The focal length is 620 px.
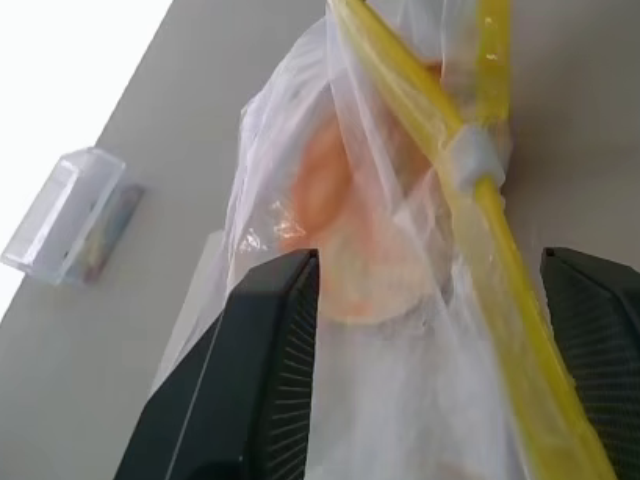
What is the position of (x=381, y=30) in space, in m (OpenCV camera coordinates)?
(0.016, -0.055, 0.159)

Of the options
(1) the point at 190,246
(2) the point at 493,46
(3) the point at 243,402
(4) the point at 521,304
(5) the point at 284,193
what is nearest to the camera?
(3) the point at 243,402

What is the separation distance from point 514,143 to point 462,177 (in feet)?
0.37

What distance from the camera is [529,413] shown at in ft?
0.25

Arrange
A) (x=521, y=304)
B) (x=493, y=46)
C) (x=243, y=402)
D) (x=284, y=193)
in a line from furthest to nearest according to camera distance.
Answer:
(x=284, y=193) > (x=493, y=46) > (x=521, y=304) > (x=243, y=402)

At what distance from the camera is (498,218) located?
3.92 inches

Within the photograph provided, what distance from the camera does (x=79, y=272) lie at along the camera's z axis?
20.06 inches

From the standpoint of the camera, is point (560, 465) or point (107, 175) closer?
point (560, 465)

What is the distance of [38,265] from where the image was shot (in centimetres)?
48.7

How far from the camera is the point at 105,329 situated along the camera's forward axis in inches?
17.19

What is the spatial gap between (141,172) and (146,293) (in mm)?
166

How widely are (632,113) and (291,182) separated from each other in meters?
0.12

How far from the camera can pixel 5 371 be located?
0.57m

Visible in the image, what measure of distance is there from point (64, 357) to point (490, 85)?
0.40 metres

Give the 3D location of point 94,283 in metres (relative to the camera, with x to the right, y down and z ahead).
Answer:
(-0.175, 0.034, 0.499)

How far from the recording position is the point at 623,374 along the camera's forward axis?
0.07 metres

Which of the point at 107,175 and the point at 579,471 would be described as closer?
the point at 579,471

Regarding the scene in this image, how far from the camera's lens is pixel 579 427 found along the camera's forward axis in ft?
0.24

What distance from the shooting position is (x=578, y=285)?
0.273 ft

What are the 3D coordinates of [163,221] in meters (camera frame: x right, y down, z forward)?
(-0.111, -0.014, 0.450)

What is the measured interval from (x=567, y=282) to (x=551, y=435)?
0.078ft

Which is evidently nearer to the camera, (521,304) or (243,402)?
(243,402)
